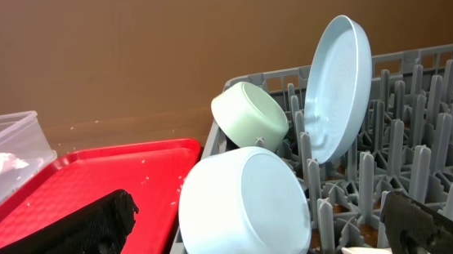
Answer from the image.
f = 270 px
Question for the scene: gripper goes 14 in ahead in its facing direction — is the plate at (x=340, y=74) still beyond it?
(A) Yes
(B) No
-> (B) No
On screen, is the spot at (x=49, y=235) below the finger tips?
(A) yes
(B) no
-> (A) yes
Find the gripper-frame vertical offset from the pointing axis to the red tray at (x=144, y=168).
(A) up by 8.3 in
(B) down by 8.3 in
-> (B) down by 8.3 in
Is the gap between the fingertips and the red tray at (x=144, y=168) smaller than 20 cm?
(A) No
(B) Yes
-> (A) No
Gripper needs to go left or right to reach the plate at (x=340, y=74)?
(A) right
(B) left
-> (A) right
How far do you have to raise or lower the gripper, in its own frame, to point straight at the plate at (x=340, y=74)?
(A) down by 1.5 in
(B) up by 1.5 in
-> (A) down by 1.5 in
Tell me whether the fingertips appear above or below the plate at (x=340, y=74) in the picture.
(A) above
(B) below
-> (B) below
